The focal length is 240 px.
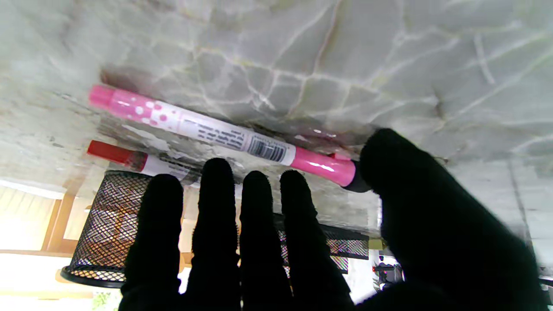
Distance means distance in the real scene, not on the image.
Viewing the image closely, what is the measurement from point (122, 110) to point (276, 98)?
0.065 m

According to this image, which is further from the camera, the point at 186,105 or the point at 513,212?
the point at 513,212

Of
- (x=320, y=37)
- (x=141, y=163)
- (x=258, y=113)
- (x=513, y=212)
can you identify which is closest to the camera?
(x=320, y=37)

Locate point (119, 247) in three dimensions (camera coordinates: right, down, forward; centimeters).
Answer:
(-13.7, 8.2, 21.2)

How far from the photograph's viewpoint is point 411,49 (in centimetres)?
6.3

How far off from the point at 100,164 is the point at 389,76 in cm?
24.2

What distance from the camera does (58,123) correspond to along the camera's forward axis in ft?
0.456

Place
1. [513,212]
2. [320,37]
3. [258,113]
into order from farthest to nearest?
[513,212], [258,113], [320,37]

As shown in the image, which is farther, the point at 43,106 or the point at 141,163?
the point at 141,163

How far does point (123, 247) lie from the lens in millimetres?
213

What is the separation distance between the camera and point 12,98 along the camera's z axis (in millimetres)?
116

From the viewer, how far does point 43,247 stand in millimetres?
399

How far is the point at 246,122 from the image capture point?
11.0 cm

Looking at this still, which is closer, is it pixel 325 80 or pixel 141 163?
pixel 325 80

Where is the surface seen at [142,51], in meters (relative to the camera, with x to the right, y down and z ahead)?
(-0.041, -0.034, 0.076)

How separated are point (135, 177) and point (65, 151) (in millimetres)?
58

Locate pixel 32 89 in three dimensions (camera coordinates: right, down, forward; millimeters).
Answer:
(-108, -31, 105)

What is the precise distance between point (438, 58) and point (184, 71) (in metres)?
0.078

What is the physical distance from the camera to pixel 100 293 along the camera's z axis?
413 mm

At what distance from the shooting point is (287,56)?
0.071 meters

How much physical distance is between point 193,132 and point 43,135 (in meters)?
0.132

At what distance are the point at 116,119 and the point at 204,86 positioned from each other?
0.067m

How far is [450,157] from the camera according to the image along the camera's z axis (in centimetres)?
11.7
